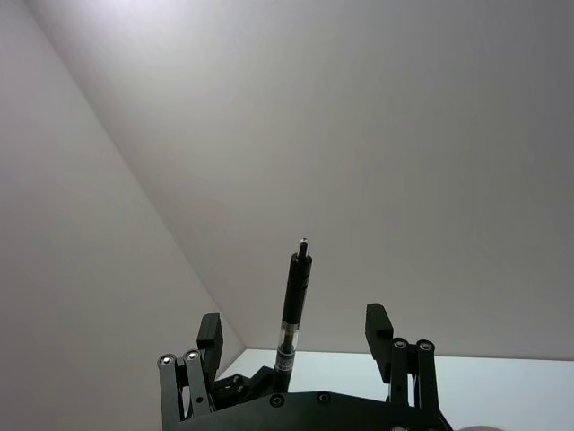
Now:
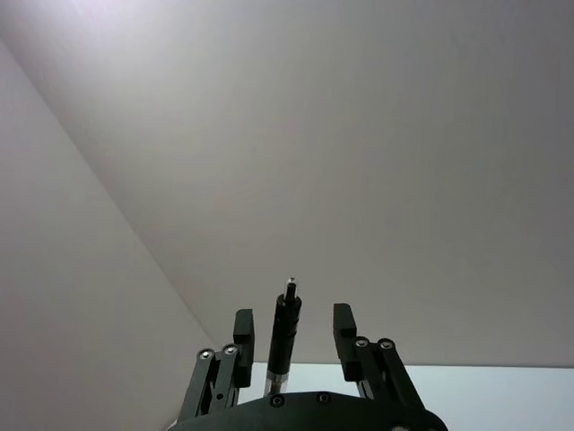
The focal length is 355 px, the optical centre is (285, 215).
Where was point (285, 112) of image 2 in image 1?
[307, 106]
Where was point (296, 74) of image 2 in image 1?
[318, 70]
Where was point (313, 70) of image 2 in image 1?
[334, 66]
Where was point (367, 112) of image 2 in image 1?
[384, 106]
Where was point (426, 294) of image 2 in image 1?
[439, 283]
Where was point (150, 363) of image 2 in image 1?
[174, 343]
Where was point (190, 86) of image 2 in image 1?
[219, 81]
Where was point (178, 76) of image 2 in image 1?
[209, 72]
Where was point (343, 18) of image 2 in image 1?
[363, 17]
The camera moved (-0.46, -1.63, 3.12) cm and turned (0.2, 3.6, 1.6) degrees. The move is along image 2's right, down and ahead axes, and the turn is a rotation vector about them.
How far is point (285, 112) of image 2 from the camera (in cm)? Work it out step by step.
Same point in image 1: (307, 106)
Lens distortion: small
With the camera's turn undone = (307, 106) rotated by (-0.2, -3.6, -1.6) degrees = (282, 107)
Disparity in y = 107 - 112 = -5 px, too small to triangulate
Depth ≈ 48.5 cm
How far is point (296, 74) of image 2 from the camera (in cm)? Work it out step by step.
Same point in image 1: (318, 70)
Lens distortion: small
With the camera's turn undone = (318, 70) rotated by (-0.2, -3.6, -1.6) degrees = (292, 71)
Disparity in x = 292 - 296 = -4 px, too small to triangulate
Depth ≈ 44.7 cm
